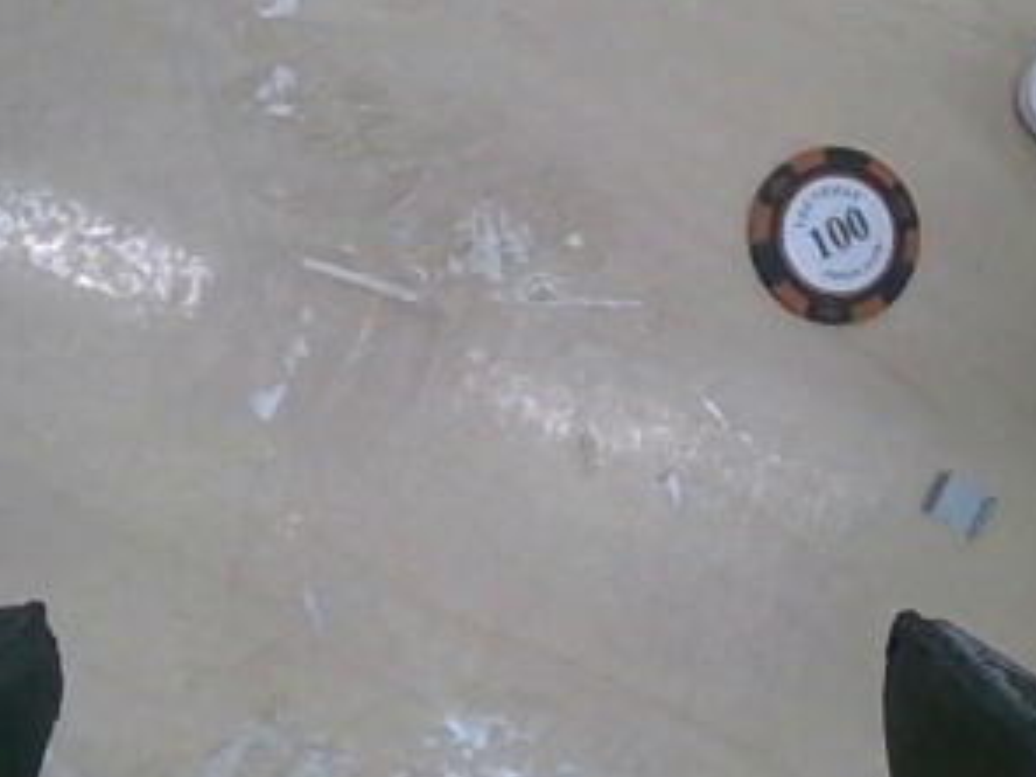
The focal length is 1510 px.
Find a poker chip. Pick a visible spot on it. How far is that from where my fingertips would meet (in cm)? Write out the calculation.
Where the fingertips would meet: pixel (470, 645), depth ≈ 14.8 cm
Poker chip: pixel (831, 225), depth ≈ 33.7 cm
Forward = object depth − fingertip depth = 33.7 − 14.8 = 18.9 cm
Right of the fingertips ≈ 7.0 cm
Down from the fingertips ≈ -6.3 cm
Distance = √(forward² + right² + down²) = √(18.9² + 7.0² + (-6.3)²) = 21.1 cm
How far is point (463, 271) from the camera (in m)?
0.33
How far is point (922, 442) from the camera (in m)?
0.34
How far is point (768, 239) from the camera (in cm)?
33.5
